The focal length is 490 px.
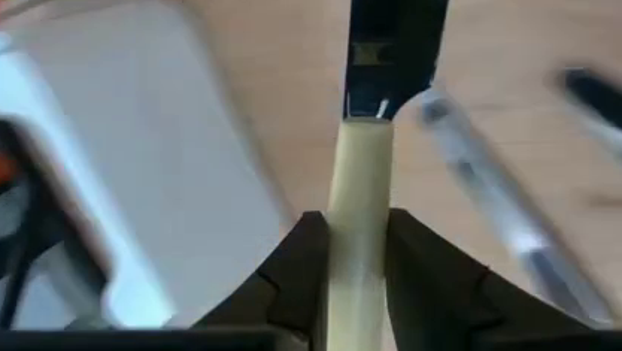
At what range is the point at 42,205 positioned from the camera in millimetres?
608

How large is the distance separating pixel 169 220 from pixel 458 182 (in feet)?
0.417

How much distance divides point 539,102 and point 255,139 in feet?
0.489

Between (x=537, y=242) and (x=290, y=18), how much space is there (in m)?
0.128

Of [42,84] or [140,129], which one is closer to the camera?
[42,84]

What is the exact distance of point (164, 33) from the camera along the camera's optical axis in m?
0.220

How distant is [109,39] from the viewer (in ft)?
0.661

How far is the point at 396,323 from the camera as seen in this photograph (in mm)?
92

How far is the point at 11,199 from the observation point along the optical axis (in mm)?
2347

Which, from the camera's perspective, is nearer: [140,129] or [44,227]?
[140,129]

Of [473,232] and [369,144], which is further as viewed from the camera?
[473,232]

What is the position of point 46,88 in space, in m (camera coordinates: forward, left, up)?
(0.186, 0.104, 0.034)

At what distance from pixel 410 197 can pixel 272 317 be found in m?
0.154

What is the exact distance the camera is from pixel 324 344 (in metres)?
0.082

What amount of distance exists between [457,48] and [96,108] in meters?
0.144

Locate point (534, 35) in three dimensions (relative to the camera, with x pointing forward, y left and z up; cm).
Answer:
(13.9, -6.5, 4.1)

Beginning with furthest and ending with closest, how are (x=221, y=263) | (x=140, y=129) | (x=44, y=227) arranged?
1. (x=44, y=227)
2. (x=221, y=263)
3. (x=140, y=129)

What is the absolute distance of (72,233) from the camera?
24.94 inches

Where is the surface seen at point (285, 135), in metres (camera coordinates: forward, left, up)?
(0.241, 0.013, 0.020)

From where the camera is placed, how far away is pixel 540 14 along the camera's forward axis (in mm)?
134

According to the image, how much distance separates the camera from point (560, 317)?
63mm

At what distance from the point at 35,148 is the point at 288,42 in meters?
0.513

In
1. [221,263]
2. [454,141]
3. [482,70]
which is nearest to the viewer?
[482,70]
